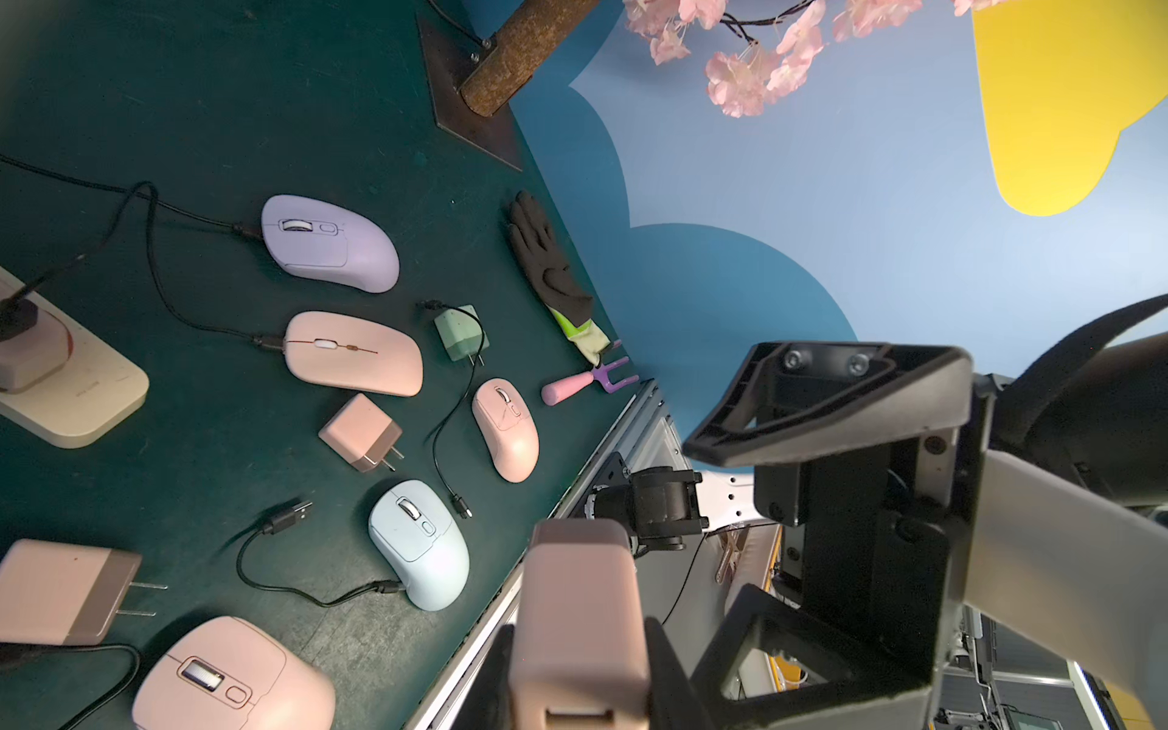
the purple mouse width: 6.1 centimetres
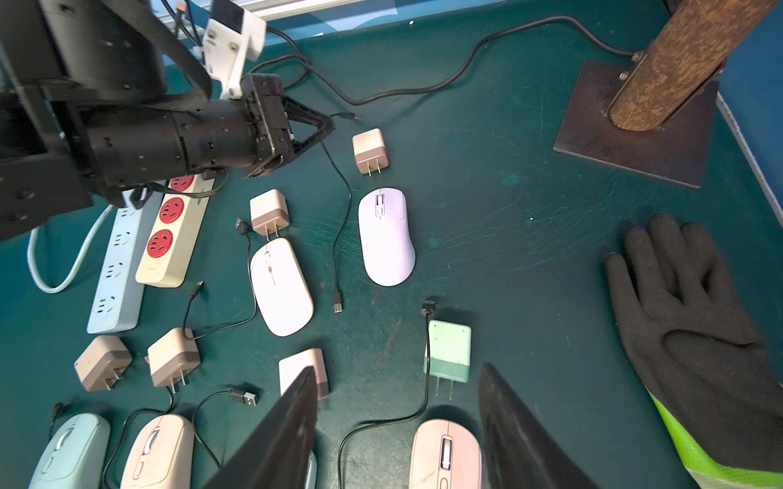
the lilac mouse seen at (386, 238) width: 5.6 centimetres
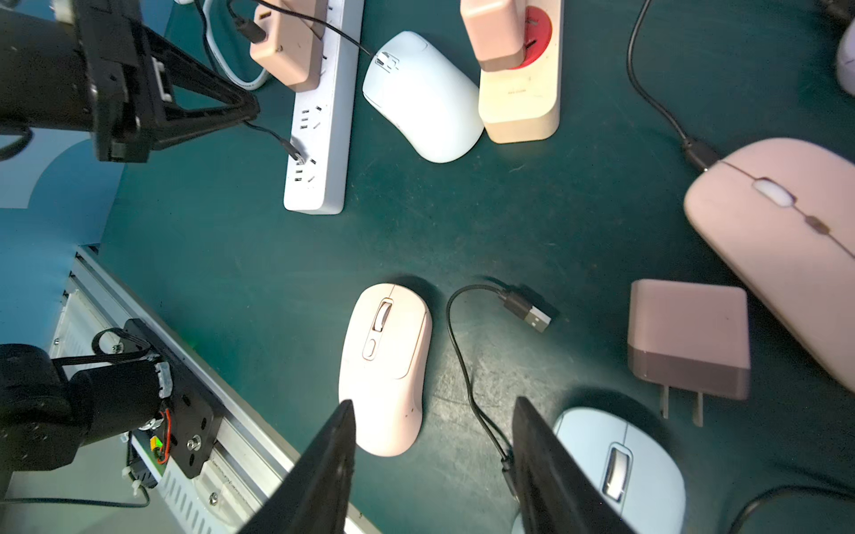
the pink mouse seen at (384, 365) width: 5.7 centimetres
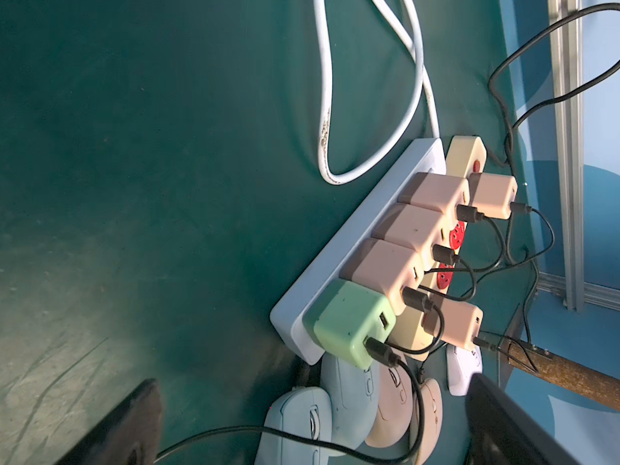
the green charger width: 4.7 centimetres
